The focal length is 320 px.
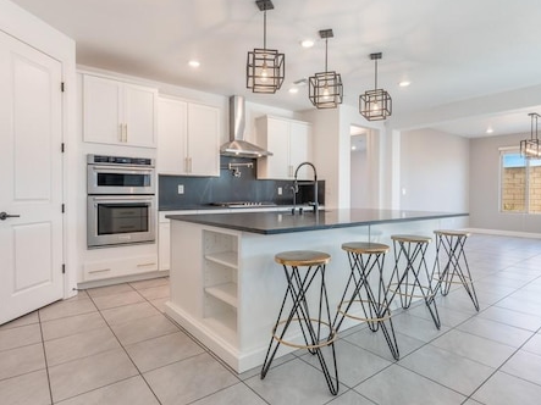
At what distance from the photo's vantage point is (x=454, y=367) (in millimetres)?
1976

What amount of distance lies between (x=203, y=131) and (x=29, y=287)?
266 cm

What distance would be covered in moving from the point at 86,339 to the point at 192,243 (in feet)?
3.29

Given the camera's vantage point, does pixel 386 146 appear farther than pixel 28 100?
Yes

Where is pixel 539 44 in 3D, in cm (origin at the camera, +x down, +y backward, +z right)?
(-159, -315, 270)

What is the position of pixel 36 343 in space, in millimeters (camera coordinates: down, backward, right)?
(984, -2271, -1639)

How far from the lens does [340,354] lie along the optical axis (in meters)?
2.14

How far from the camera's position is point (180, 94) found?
4.52 m

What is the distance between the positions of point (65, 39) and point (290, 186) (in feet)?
12.9

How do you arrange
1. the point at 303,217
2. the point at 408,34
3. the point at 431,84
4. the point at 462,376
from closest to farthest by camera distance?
the point at 462,376, the point at 303,217, the point at 408,34, the point at 431,84

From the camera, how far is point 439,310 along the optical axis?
2963mm

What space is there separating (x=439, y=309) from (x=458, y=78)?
3.01 metres

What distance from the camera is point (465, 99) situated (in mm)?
5074

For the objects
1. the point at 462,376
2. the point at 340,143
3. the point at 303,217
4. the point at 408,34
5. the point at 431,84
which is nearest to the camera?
the point at 462,376

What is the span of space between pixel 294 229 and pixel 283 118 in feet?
12.5

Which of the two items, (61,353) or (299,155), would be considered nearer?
(61,353)

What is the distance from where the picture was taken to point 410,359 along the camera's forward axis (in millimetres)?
2074

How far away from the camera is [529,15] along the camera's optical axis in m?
2.64

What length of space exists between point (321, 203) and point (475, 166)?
5.49 metres

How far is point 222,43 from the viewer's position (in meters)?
3.19

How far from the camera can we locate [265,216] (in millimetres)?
2546

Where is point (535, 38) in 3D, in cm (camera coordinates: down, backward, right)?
(-159, -303, 256)

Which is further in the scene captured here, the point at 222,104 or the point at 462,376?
the point at 222,104
